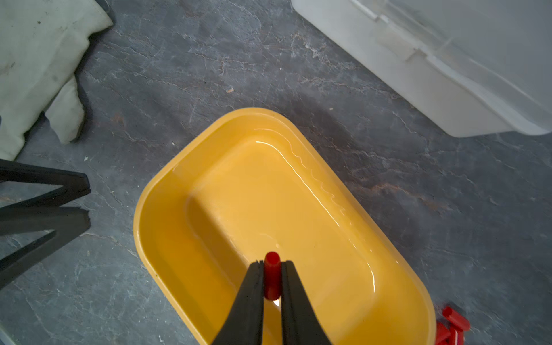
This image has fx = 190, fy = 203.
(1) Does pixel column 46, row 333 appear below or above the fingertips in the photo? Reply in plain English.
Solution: In the photo, pixel column 46, row 333 is below the fingertips.
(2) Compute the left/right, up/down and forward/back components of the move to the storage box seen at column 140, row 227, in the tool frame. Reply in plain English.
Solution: It's 111 millimeters left, 26 millimeters down and 60 millimeters forward in the gripper's frame.
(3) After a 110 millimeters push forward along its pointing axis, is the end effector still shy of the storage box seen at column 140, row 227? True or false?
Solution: False.
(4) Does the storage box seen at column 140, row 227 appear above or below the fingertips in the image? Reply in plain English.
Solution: In the image, the storage box seen at column 140, row 227 is above the fingertips.
